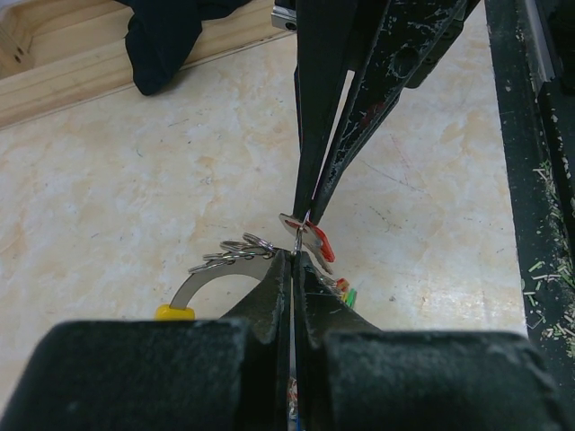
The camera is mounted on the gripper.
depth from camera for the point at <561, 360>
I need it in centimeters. Approximately 22.5 cm.
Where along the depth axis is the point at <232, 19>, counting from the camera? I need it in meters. Approximately 0.415 m.
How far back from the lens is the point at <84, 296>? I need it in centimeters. Approximately 29.8 cm.
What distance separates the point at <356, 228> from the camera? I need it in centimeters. Approximately 28.7 cm.
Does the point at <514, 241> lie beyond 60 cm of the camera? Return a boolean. False
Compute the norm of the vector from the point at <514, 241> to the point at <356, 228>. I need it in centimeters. Approximately 11.6 cm.
